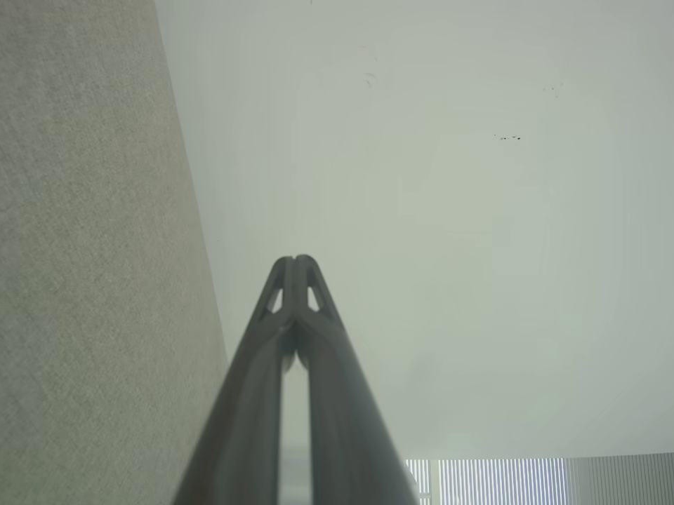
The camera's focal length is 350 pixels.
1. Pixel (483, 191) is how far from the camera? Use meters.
Its depth is about 0.671 meters.
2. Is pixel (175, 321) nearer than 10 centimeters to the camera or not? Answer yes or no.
no
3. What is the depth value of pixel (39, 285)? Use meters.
0.159 meters from the camera.
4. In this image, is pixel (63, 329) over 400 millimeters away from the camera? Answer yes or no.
no
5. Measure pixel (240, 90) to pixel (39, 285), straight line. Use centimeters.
It's about 46.5 centimeters.
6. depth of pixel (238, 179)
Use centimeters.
About 61.5 centimeters from the camera.
